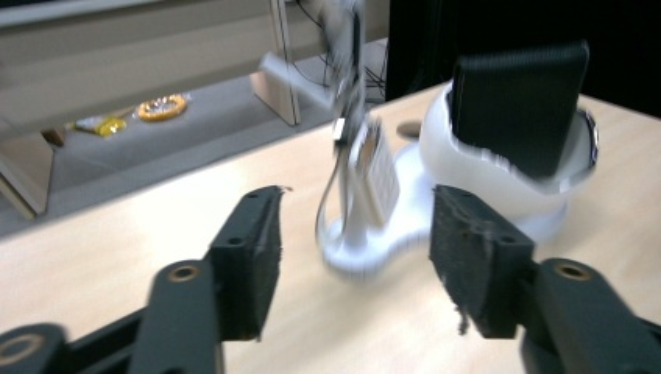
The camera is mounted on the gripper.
the blurred tag at column 378, row 165 observed depth: 0.241 metres.
point column 21, row 94 depth value: 1.063 metres.
camera depth of the black block at column 519, row 102: 0.267 metres.
spatial distance the black block at column 519, row 102 to the floor at column 159, row 141: 1.717 metres.
